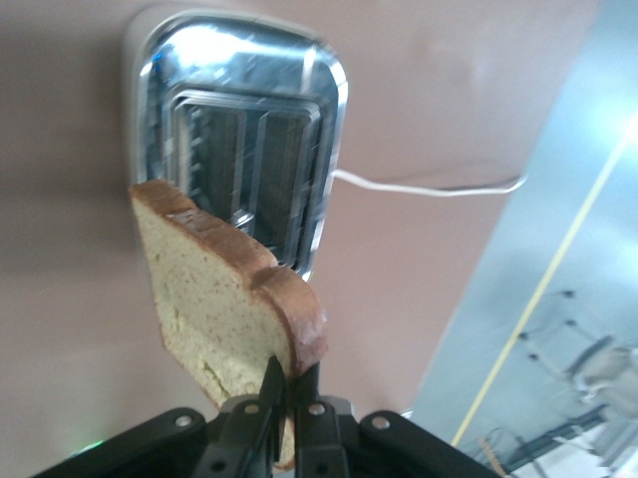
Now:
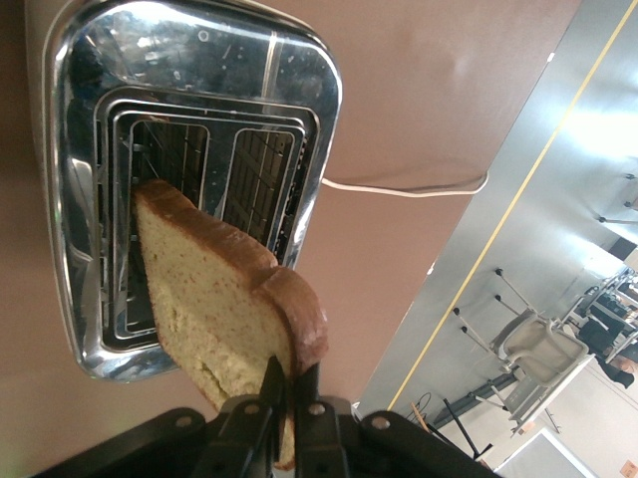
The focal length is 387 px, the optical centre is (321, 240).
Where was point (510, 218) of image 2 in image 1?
[578, 236]
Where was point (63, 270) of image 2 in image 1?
hidden
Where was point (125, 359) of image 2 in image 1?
hidden
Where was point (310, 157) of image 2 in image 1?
[323, 136]
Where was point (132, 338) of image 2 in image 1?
hidden
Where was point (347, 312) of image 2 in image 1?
[389, 311]
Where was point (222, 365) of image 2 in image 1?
moved
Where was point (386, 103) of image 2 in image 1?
[409, 108]
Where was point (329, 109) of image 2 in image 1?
[334, 97]
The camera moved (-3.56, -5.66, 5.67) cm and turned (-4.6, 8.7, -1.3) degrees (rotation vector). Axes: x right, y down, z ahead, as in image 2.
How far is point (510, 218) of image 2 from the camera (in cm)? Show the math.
Same point in image 1: (578, 236)
Lens distortion: small
Without the rotation = (578, 236) rotated by (4.6, -8.7, 1.3) degrees = (502, 211)
Disparity in x = 502 - 510 = -8 px, too small to triangulate
Depth ~ 295.2 cm
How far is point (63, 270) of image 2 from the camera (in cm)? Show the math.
Same point in image 1: hidden, so can't triangulate
Depth ~ 20.1 cm
